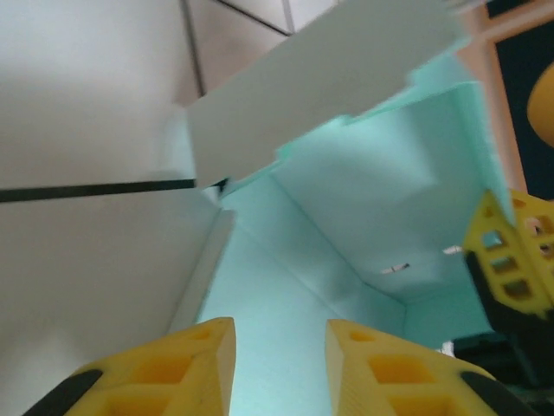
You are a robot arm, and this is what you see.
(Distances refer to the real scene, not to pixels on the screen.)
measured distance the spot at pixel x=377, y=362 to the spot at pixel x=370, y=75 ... 81 mm
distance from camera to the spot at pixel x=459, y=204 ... 193 mm
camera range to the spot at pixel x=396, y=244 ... 230 mm
